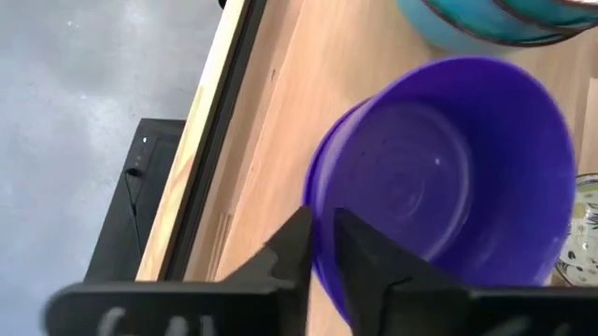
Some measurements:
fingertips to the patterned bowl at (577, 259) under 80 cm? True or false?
True
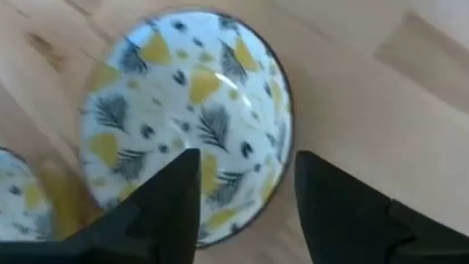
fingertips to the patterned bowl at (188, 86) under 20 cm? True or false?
True
